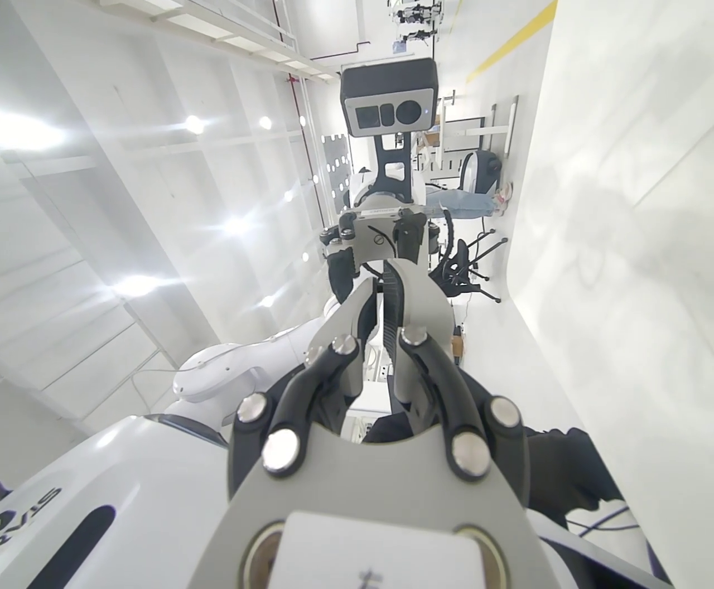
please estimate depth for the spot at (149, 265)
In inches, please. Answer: Estimated at 151.1in.
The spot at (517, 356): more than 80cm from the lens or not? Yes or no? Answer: yes
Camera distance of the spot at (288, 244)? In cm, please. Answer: Depth: 576.7cm.
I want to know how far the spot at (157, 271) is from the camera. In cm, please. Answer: Approximately 388.6cm.
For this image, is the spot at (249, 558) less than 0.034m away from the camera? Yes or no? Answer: no
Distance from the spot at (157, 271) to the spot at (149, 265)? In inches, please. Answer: Approximately 5.1in.
